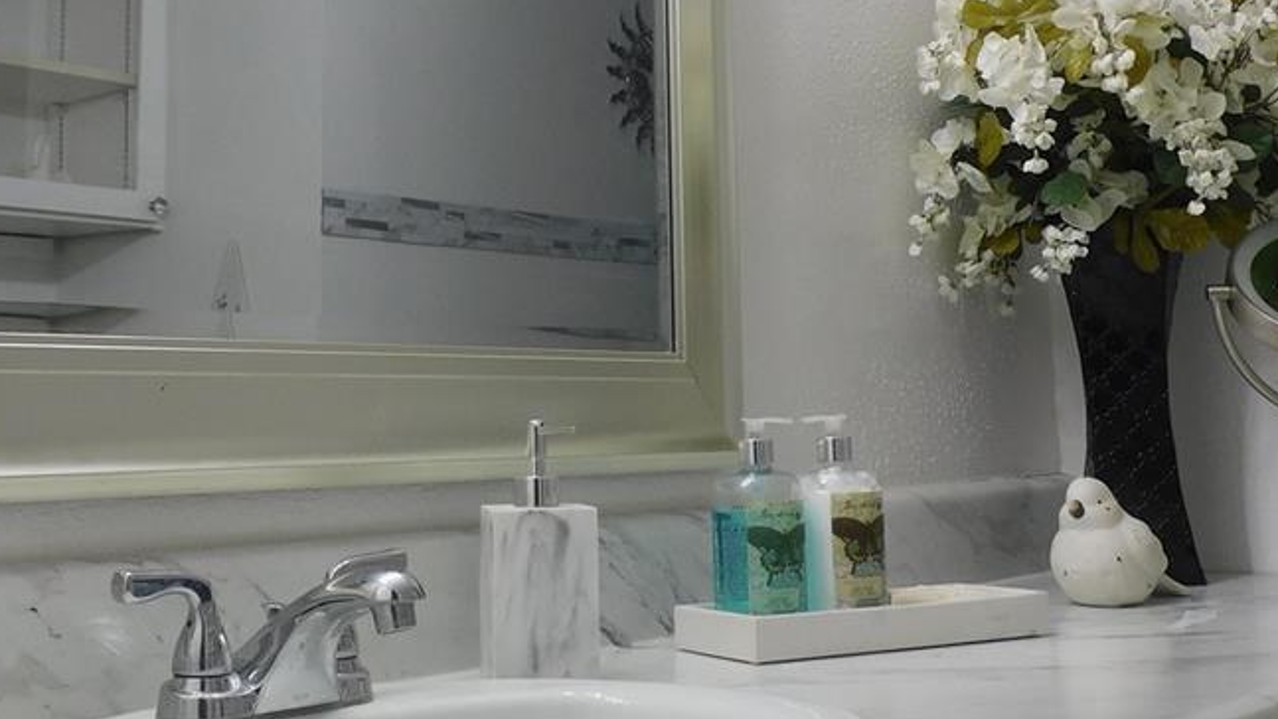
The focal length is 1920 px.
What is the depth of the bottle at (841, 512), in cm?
156.8
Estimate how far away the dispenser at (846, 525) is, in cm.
156.8
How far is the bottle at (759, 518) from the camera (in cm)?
152.8
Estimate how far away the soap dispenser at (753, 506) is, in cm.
152.8
